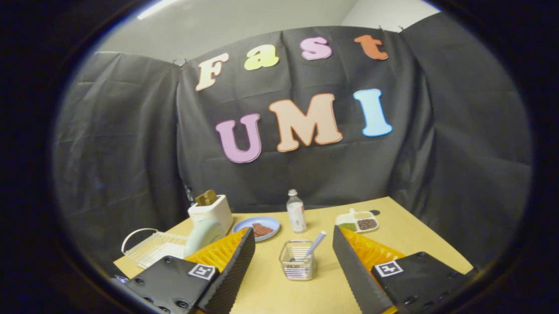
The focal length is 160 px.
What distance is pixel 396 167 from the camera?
721 millimetres

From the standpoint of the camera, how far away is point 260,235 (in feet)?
1.862

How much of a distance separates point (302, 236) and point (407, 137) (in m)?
0.789

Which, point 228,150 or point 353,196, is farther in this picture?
point 228,150

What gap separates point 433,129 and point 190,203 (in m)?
1.732

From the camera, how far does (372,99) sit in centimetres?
75.8

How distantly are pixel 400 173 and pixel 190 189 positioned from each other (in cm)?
138.2

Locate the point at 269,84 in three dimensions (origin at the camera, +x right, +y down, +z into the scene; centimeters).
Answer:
(-7.3, -51.6, 93.4)

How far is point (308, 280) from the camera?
0.294 m

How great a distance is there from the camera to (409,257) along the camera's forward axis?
5.2 cm

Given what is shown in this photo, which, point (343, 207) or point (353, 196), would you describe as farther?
point (353, 196)

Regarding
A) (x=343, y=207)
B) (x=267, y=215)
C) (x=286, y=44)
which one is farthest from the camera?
(x=286, y=44)

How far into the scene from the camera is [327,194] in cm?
86.1

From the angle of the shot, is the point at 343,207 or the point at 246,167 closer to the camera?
the point at 343,207

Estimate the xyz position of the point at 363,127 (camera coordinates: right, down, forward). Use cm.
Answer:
(44.8, -18.7, 79.0)

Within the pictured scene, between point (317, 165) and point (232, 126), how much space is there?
1.937 ft

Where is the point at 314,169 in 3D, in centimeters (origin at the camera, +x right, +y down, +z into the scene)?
(19.3, 7.5, 88.9)

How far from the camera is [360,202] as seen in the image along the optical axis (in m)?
0.716

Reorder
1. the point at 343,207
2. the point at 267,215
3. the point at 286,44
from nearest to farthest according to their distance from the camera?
the point at 343,207
the point at 267,215
the point at 286,44

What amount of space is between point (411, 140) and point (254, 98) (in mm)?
971

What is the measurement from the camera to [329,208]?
0.731m

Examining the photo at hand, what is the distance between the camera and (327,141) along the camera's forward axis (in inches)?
33.78

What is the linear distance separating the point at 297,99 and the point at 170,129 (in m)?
0.906
